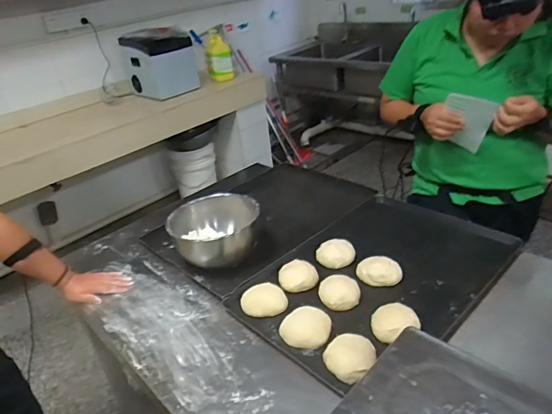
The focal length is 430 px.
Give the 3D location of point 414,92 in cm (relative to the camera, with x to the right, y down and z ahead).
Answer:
(39.6, -32.8, 123.4)

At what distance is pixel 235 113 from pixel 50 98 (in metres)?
1.09

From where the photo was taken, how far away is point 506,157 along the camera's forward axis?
1.11 meters

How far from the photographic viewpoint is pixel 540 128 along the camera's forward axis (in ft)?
3.37

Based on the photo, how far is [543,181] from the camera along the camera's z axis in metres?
1.16

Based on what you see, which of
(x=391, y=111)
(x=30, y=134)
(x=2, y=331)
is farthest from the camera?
(x=30, y=134)

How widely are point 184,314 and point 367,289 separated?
0.40 m

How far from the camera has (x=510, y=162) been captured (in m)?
1.12

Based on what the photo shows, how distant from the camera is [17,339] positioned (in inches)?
76.93

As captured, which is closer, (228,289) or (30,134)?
(228,289)

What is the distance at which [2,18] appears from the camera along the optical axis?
7.125 ft

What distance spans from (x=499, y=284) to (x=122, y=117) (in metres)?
2.06

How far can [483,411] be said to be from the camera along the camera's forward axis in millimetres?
557

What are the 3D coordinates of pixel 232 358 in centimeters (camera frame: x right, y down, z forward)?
(-8.3, 28.6, 80.1)

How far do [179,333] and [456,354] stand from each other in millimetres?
525

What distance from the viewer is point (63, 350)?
193.0 centimetres

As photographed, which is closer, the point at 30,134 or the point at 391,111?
the point at 391,111

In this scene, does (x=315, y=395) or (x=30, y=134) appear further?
(x=30, y=134)

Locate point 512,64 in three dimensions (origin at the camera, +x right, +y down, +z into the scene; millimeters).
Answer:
(593, -358, 1089)

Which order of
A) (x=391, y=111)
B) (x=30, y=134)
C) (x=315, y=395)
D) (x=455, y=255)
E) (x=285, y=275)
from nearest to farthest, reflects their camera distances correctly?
(x=315, y=395) → (x=285, y=275) → (x=455, y=255) → (x=391, y=111) → (x=30, y=134)

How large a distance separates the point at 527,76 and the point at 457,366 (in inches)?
31.77

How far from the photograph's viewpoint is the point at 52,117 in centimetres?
241.8

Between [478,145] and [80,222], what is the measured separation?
7.594 ft
